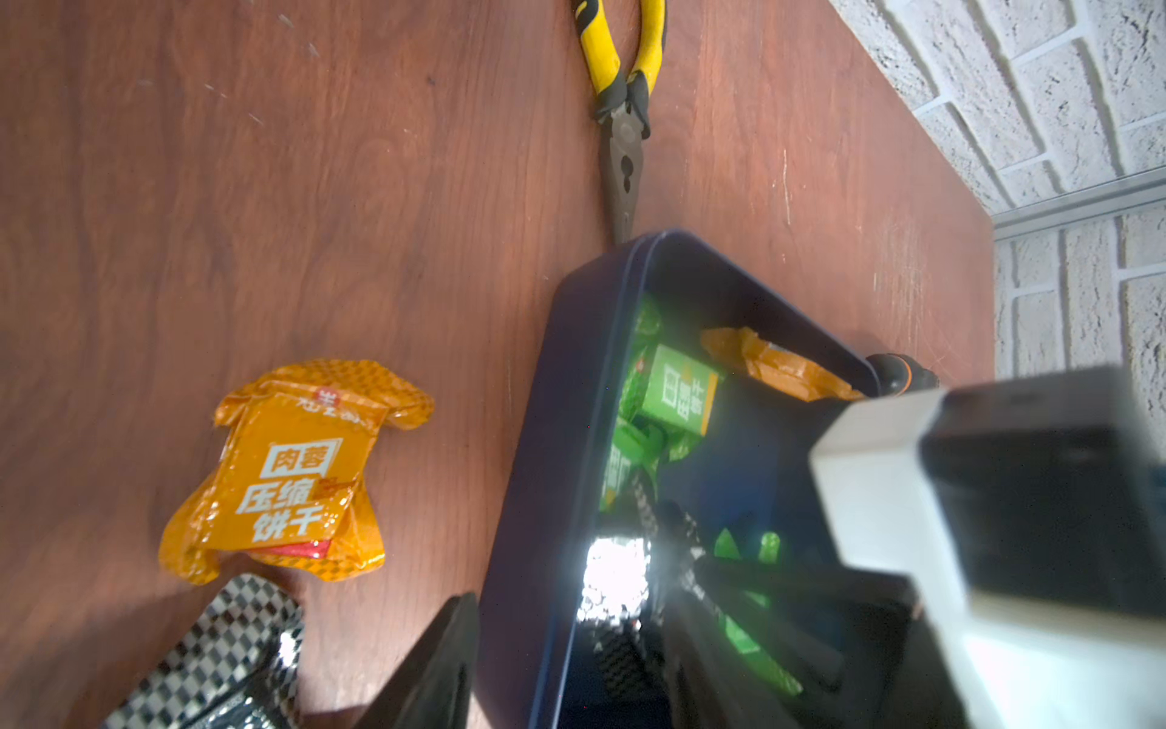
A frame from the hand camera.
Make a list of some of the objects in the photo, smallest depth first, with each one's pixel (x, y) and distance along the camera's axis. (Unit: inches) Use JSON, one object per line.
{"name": "orange snack packet", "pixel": [286, 487], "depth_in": 4.4}
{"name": "black white checkered packet", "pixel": [237, 666], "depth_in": 4.4}
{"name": "dark blue box", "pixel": [532, 589], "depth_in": 5.6}
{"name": "yellow black pliers", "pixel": [621, 109], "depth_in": 7.9}
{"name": "green snack packet", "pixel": [634, 383], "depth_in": 8.0}
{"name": "green snack packet", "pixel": [631, 447], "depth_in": 8.1}
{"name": "green snack packet", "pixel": [679, 393], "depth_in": 8.5}
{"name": "green snack packet", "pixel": [681, 443], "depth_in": 8.7}
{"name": "orange snack packet", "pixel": [742, 350], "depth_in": 8.8}

